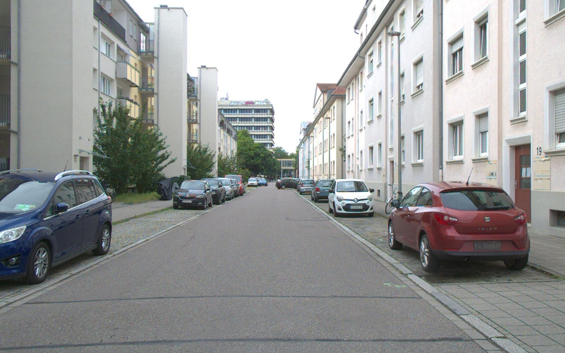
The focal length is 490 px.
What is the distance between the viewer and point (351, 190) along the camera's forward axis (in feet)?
66.2

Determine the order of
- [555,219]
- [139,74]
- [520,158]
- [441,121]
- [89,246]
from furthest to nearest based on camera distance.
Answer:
[139,74], [441,121], [520,158], [555,219], [89,246]

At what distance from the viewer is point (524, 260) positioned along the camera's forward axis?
7831 millimetres

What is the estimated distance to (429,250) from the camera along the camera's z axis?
8.01m

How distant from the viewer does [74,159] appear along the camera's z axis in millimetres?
20935

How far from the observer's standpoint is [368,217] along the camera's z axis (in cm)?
1923

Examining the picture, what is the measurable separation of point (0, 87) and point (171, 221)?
12785mm

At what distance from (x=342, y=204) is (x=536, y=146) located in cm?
825

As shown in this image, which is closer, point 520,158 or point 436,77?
point 520,158

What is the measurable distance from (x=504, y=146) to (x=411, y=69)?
9.31m

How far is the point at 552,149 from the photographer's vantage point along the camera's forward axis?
38.5 feet

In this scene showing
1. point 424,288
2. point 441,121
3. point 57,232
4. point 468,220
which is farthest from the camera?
point 441,121

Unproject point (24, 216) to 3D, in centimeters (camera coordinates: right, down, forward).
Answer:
(-392, 59, 747)

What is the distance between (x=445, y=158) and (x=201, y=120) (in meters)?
53.0

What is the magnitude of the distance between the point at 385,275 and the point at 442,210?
1.35 m

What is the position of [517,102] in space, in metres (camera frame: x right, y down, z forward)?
(6.83, -2.06, 14.10)

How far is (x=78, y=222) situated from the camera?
8928 mm

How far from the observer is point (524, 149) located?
13951 mm

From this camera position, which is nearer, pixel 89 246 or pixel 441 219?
pixel 441 219

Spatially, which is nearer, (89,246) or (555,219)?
(89,246)

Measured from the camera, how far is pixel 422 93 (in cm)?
2133

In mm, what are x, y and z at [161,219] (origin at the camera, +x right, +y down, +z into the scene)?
(-4571, 1571, 18507)

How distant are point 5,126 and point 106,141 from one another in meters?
8.25
